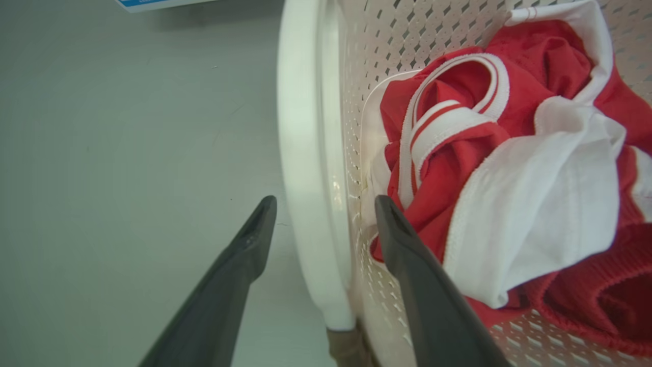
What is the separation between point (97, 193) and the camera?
0.787ft

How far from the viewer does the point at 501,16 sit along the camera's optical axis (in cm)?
16.0

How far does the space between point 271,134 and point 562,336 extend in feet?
0.833

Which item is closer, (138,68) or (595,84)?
(595,84)

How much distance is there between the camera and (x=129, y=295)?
23.4 cm

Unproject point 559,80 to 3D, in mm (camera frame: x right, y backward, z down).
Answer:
(146, -148, -72)

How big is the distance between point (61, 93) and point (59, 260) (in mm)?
175

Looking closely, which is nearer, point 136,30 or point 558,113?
point 558,113

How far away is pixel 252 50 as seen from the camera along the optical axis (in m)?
0.245

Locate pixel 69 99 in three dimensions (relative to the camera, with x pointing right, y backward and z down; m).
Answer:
(-0.272, -0.244, -0.101)

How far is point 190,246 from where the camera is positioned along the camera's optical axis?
23.7cm

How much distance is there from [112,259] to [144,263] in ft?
0.112

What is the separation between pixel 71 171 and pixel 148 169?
0.087 m

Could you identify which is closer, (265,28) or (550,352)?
(550,352)

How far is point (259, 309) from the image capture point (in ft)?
0.762

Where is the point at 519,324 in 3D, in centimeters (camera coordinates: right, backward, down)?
(10.8, -13.4, 7.3)

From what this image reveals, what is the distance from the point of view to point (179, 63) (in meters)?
0.245

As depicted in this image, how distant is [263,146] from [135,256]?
166mm

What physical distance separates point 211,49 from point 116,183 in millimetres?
165

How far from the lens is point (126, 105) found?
0.800 feet

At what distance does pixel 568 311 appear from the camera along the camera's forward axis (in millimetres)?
121
